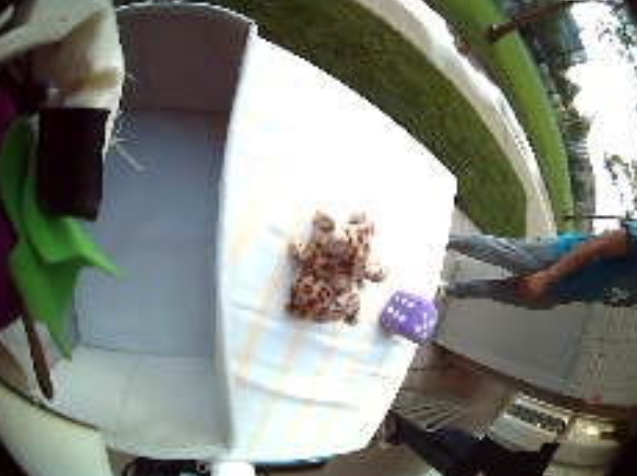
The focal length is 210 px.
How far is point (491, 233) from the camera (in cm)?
188.5
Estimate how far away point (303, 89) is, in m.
0.304
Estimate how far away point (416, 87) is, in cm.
153.2
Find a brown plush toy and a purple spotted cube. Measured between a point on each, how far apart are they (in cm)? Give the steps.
Brown plush toy: at (336, 264), depth ≈ 22.6 cm
Purple spotted cube: at (408, 316), depth ≈ 29.1 cm
Offset in the image plane ≈ 16.1 cm
Depth offset = 29.1 − 22.6 = 6.5 cm
Straight-line distance = √(offset in the image plane² + depth offset²) = √(16.1² + 6.5²) = 17.4 cm
